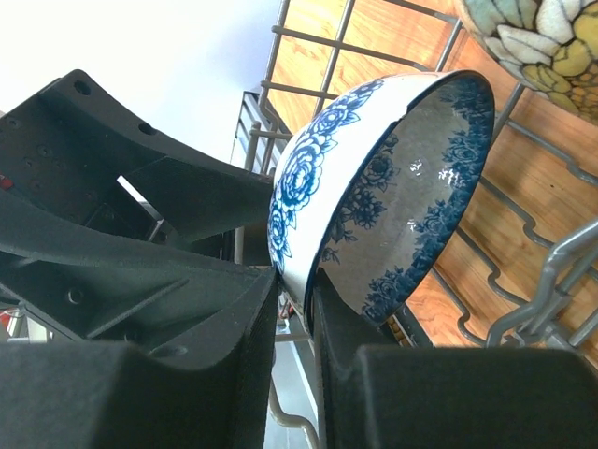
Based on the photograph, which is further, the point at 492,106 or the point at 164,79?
the point at 164,79

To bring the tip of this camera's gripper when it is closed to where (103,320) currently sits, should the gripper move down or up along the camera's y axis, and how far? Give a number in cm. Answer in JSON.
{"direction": "down", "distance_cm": 2.0}

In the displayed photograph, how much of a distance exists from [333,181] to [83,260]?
93 millimetres

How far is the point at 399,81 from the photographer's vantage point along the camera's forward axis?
12.1 cm

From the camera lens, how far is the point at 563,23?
0.075 metres

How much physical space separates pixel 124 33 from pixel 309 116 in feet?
0.999

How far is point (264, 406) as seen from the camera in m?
0.100

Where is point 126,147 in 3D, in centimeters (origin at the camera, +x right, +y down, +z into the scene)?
(-7.9, -3.6, 18.8)

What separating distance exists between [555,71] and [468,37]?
14.6 cm

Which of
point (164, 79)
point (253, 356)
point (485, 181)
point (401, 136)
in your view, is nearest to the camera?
point (253, 356)

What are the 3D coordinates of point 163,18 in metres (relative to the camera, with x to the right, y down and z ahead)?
(-0.177, -0.271, 0.528)

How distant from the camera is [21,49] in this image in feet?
1.666

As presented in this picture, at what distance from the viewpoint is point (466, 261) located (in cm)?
20.6

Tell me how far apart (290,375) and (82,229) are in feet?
1.026

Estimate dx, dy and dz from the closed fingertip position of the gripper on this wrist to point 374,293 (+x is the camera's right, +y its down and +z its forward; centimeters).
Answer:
(3.6, 1.3, 3.8)

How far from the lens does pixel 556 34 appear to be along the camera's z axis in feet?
0.254

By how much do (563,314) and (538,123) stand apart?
0.082m

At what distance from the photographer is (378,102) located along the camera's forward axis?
0.381 feet

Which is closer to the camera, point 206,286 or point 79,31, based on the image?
point 206,286

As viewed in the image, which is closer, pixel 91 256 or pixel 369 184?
pixel 91 256

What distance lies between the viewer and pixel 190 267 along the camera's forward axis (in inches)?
5.89

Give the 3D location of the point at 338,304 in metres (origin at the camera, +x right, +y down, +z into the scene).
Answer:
(0.010, 0.021, 0.104)

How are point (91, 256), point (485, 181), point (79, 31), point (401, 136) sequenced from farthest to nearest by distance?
point (79, 31) > point (485, 181) > point (401, 136) > point (91, 256)

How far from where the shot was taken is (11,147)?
16.4 cm

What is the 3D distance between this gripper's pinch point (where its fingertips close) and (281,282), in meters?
0.015

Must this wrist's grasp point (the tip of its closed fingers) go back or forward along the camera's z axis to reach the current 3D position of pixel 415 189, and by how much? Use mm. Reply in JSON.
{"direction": "forward", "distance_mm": 37}

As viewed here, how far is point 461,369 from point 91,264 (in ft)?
0.461
